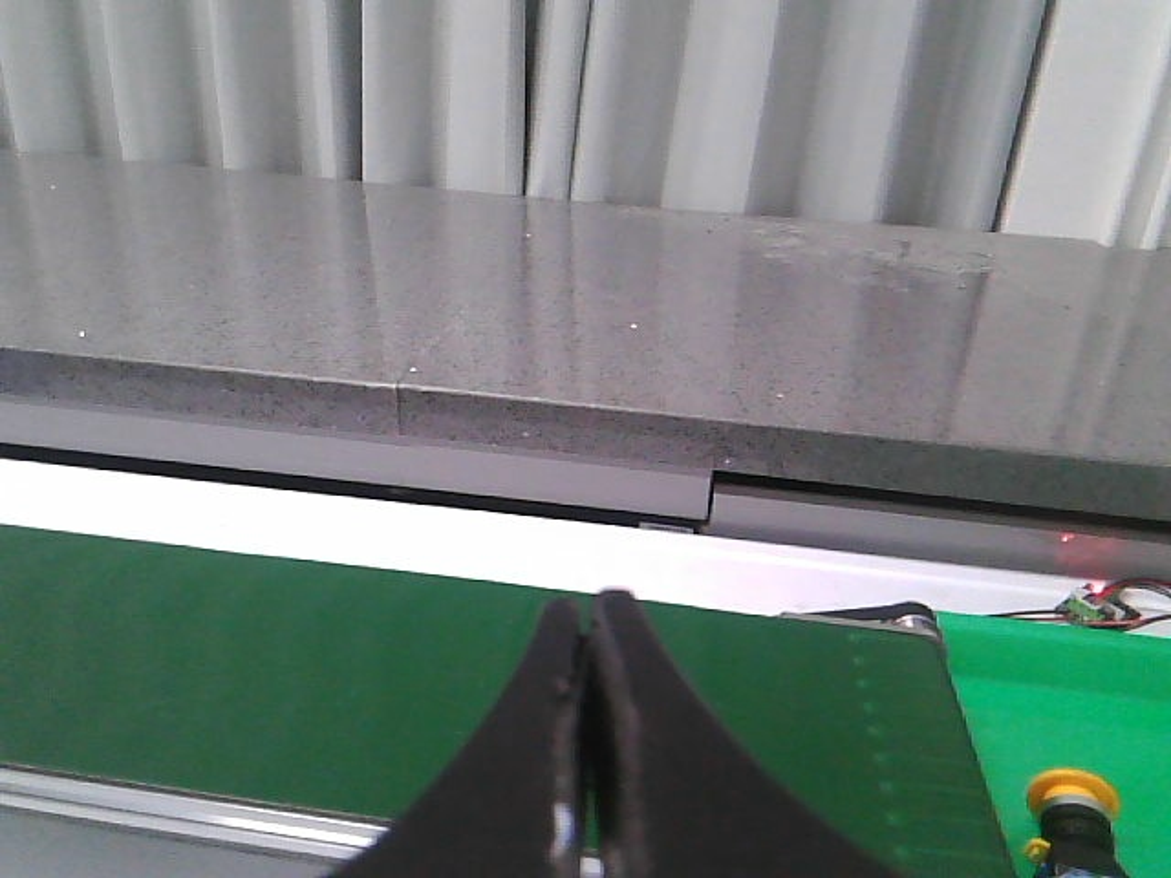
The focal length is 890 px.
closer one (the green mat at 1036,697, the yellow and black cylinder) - the yellow and black cylinder
